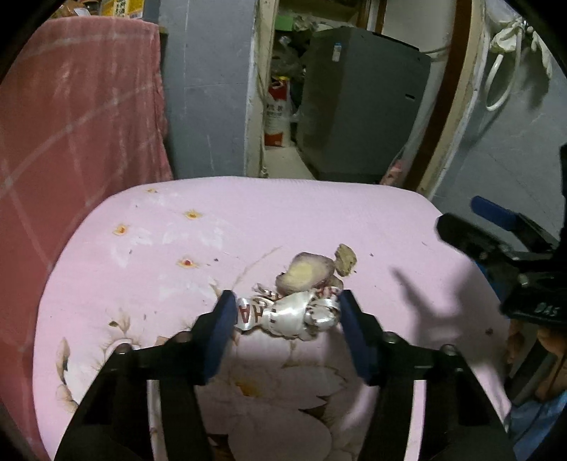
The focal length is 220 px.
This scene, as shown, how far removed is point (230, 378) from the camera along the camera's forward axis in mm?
99

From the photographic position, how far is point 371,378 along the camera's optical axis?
6.1cm

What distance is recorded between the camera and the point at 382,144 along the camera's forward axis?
976 mm

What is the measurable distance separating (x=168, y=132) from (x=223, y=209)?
1.485 feet

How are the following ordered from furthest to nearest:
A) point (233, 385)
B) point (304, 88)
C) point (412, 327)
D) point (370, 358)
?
point (304, 88)
point (412, 327)
point (233, 385)
point (370, 358)

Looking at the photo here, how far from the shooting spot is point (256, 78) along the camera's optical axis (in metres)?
0.42

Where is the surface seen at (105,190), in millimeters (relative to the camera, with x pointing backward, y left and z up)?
(-226, 254, 68)

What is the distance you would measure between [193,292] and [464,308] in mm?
223

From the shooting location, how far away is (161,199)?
184 millimetres

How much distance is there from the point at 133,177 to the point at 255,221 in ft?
0.90

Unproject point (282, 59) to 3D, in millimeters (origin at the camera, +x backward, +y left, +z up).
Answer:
(-1077, 10, 1190)

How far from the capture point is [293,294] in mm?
126

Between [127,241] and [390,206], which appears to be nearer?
[127,241]

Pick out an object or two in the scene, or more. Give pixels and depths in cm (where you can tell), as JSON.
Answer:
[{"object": "sack", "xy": [278, 113], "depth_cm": 128.0}, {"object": "pink floral table cover", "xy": [170, 248], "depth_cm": 15.3}, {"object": "pink checked cloth", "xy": [71, 124]}, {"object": "grey appliance", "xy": [361, 103], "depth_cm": 79.8}, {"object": "brown scrap", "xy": [346, 260], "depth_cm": 16.8}]

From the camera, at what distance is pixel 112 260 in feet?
0.44

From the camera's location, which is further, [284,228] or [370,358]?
[284,228]

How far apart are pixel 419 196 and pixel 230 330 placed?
0.964 ft

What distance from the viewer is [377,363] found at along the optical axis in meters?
0.06
